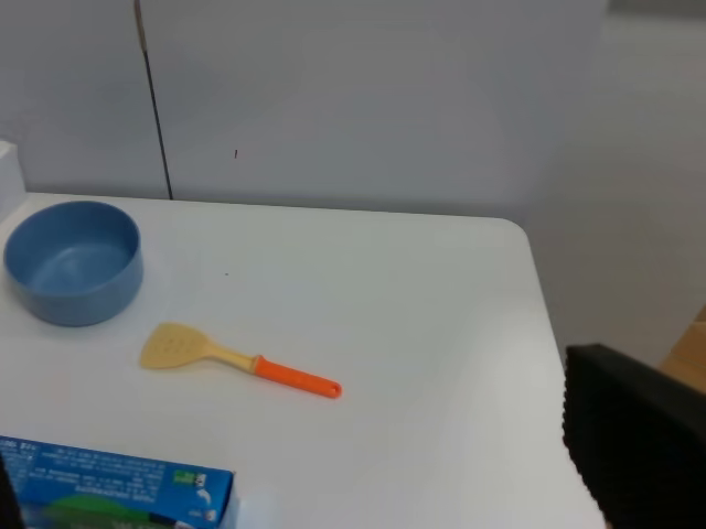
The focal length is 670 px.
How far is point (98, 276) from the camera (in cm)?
65.7
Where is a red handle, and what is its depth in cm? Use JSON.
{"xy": [268, 369], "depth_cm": 58.9}
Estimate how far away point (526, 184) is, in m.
0.727
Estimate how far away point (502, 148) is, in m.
0.689
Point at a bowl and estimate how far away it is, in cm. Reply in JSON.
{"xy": [72, 256], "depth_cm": 66.8}
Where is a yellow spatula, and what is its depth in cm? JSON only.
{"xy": [174, 344], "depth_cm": 60.4}
